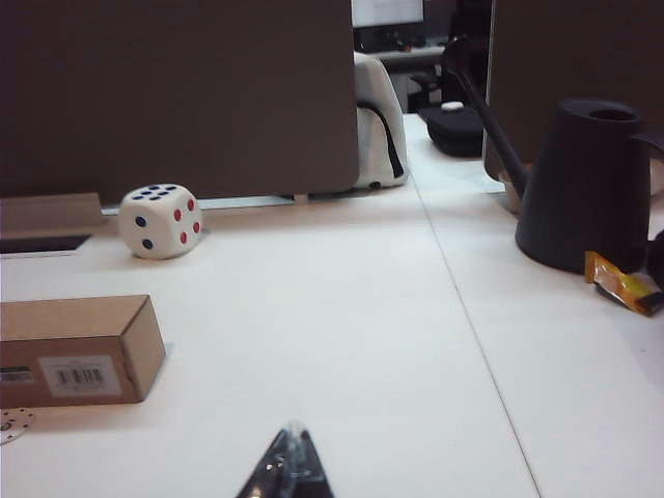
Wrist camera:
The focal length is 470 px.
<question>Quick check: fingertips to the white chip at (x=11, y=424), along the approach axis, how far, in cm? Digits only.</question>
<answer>18.4</answer>
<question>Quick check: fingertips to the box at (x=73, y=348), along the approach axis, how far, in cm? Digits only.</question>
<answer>21.3</answer>
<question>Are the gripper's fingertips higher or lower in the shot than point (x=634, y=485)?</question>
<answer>Higher</answer>
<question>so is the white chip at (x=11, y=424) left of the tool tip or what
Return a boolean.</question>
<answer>True</answer>
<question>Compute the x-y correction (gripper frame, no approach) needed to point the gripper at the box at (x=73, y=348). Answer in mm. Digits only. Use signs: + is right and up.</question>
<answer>-206, -183</answer>
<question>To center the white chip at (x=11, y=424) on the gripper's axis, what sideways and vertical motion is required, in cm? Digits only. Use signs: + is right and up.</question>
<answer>-26.0, -24.2</answer>
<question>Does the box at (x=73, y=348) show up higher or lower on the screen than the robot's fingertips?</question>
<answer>Higher</answer>
